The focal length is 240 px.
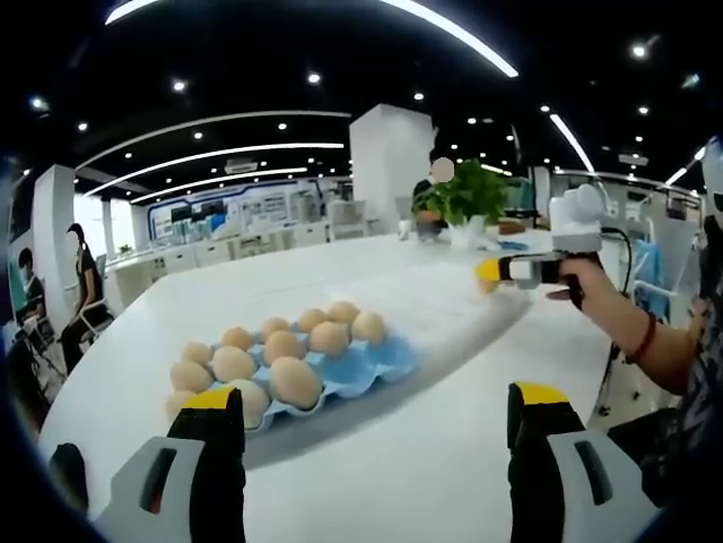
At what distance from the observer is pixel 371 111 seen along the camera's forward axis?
10.667 feet

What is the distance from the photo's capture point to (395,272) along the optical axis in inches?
24.13

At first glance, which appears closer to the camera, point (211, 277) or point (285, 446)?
point (285, 446)

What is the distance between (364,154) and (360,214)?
1.224m

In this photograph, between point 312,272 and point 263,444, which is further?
point 312,272

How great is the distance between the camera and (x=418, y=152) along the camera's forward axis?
3531mm

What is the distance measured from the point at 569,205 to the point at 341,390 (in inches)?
11.90

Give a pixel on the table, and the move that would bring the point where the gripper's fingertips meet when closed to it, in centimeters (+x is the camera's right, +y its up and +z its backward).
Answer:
(429,453), offset (4.6, -7.9, -1.4)

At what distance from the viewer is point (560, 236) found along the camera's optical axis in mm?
204

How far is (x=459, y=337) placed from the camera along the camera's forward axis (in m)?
0.292

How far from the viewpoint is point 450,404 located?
0.184 meters

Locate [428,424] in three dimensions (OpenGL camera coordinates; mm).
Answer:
(47, -121, -166)

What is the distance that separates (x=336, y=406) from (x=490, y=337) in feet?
0.693

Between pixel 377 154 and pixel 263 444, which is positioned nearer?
pixel 263 444

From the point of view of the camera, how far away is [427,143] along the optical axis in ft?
11.723

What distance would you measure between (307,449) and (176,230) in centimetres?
610.2

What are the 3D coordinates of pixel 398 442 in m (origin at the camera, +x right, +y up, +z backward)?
(0.021, -0.126, -0.151)

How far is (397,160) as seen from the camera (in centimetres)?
338.9
